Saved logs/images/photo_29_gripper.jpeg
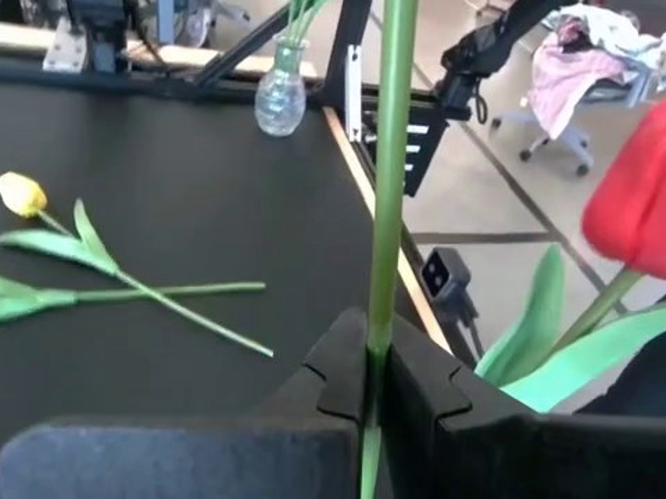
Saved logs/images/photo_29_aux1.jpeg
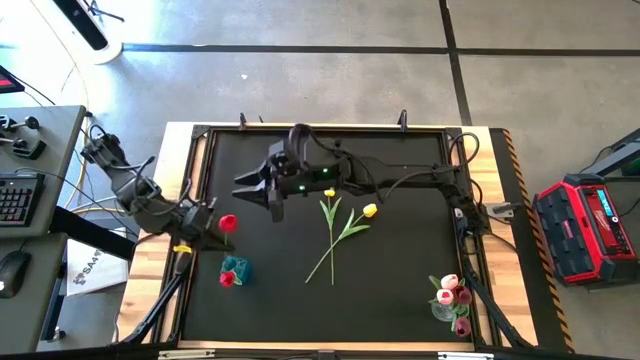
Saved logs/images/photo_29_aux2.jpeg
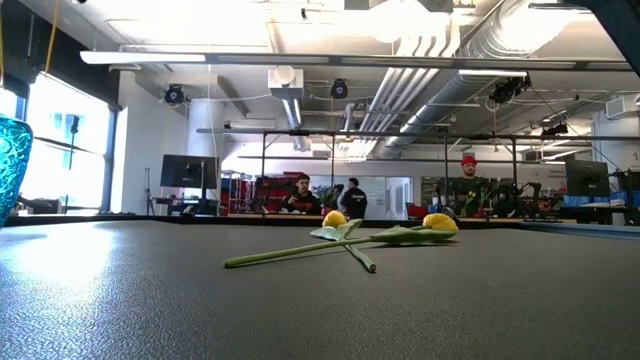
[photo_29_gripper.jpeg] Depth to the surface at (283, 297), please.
0.453 m

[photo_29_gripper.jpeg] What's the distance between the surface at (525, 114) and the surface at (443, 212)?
1.451 m

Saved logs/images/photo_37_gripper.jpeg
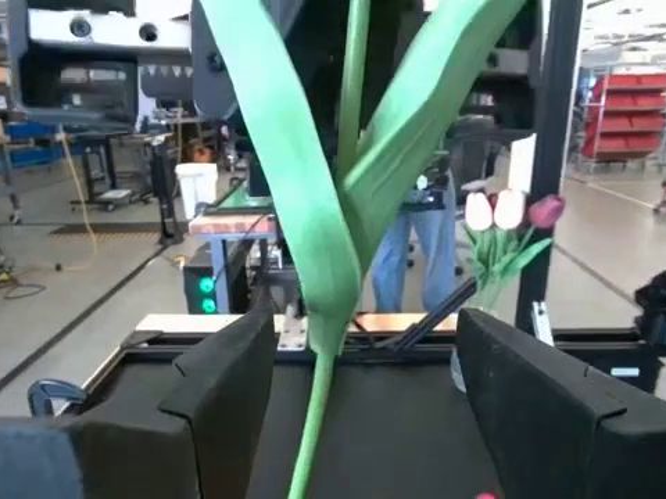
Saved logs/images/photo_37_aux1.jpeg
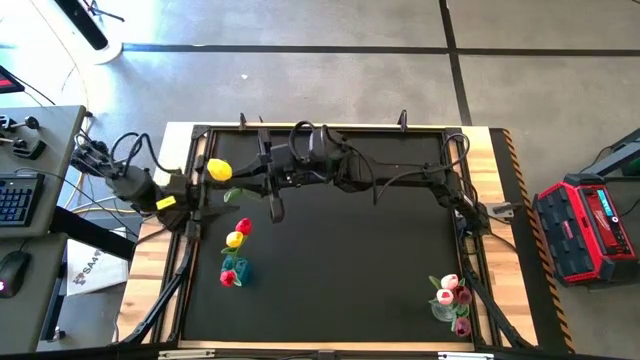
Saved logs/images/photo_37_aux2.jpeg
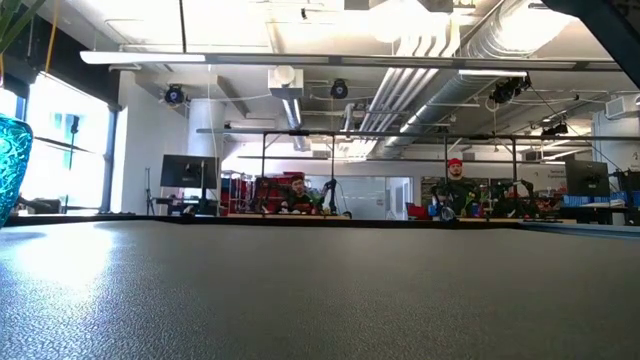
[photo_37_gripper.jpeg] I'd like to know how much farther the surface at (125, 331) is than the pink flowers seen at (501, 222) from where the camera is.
2.199 m

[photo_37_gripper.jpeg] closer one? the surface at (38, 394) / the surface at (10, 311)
the surface at (38, 394)

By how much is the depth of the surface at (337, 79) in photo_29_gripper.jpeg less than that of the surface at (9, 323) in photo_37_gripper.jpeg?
2.140 m

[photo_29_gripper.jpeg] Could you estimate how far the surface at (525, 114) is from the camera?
3.065 m

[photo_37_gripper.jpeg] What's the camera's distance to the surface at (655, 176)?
5.179 m

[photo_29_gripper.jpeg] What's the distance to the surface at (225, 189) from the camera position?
0.555 m

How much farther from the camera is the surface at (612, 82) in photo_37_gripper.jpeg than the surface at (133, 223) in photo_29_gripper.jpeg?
4.549 m

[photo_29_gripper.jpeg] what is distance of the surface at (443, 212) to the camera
2.109 m

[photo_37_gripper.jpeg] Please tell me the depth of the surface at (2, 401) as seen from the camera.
2.127 m

